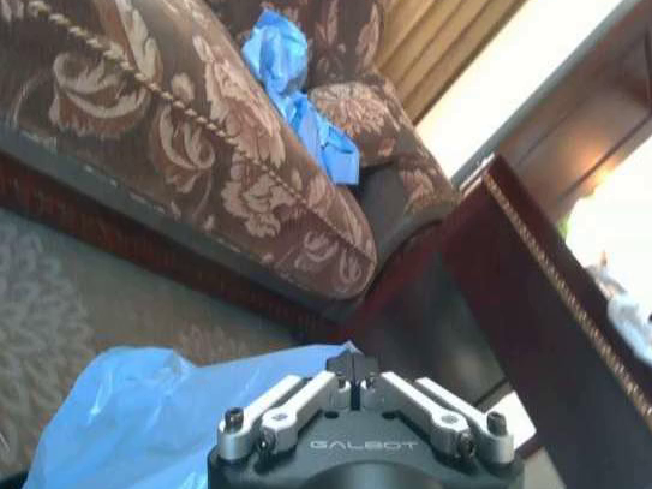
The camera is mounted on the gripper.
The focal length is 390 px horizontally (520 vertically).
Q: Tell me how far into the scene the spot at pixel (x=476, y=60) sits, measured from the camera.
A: The estimated depth of the spot at pixel (x=476, y=60) from the camera is 110.4 inches.
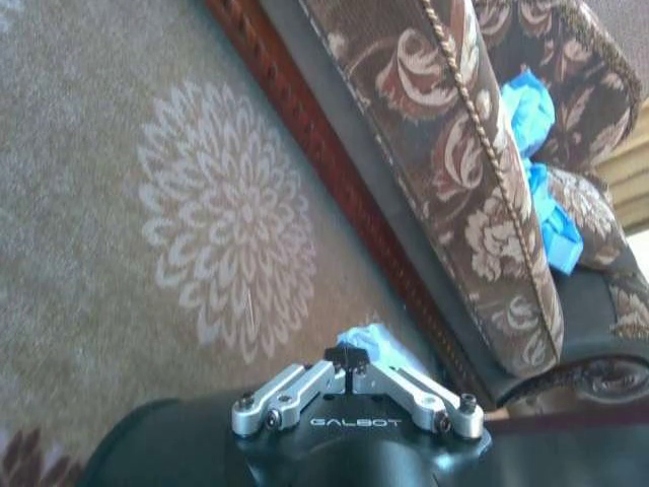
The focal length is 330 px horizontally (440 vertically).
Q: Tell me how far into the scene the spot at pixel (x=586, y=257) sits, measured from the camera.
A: The estimated depth of the spot at pixel (x=586, y=257) from the camera is 42.5 inches.
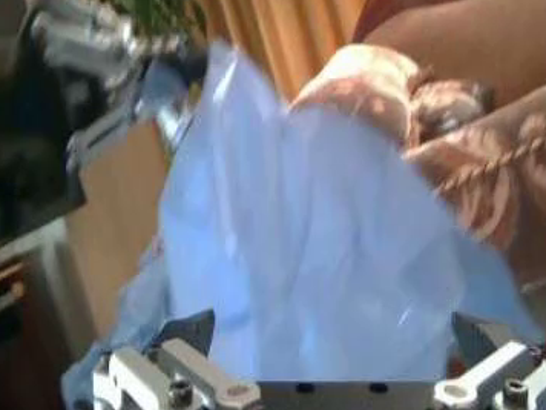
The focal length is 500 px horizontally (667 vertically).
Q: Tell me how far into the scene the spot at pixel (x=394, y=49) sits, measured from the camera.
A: The estimated depth of the spot at pixel (x=394, y=49) from the camera is 67.9 inches.
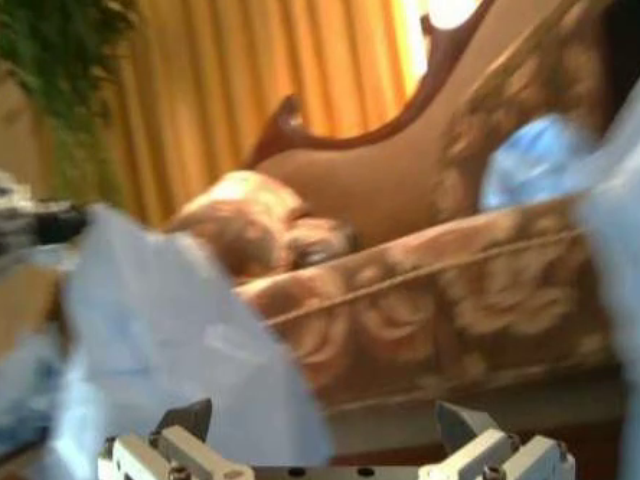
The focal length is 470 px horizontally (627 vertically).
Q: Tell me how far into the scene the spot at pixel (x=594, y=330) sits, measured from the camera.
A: The estimated depth of the spot at pixel (x=594, y=330) from the camera is 31.3 inches.
